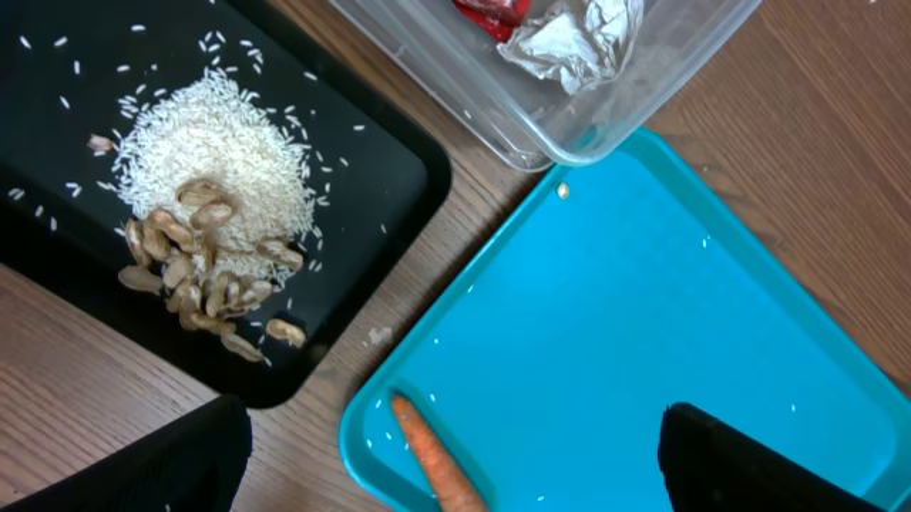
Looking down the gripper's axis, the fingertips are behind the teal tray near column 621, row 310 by 20.7 cm.
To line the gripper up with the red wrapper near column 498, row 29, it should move 2.5 cm right and 7.4 cm up.
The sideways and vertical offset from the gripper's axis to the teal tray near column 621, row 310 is 11.6 cm right and 10.5 cm down.
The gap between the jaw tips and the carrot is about 24.1 cm.
